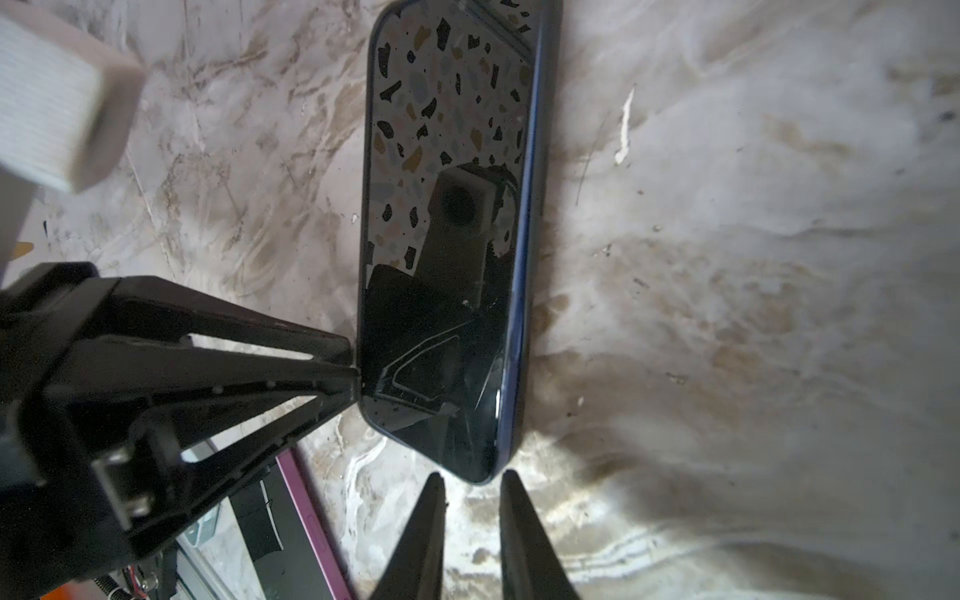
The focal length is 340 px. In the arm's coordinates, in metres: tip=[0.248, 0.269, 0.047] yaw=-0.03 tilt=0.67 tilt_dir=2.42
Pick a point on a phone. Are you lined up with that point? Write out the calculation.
Phone: at (461, 76)
Spot straight below the gripper: (498, 460)
Offset right in the picture ≈ -0.012 m
Offset up in the picture ≈ 0.116 m
Picture right, in the arm's axes = (cos(yaw), sin(yaw)) = (cos(-0.03), sin(-0.03)) = (1.000, -0.030)
Picture up, in the arm's axes = (-sin(yaw), cos(yaw)) = (0.030, 1.000)
Move = offset right · picture right + offset up · picture up = -0.012 · (1.000, -0.030) + 0.116 · (0.030, 1.000) = (-0.009, 0.116) m
Goal = tip + move = (0.248, 0.269) + (-0.009, 0.116) = (0.239, 0.385) m
Distance to move = √((-0.009)² + 0.116²) = 0.116 m
Lined up (within 0.02 m)? 0.116 ≥ 0.02, so no
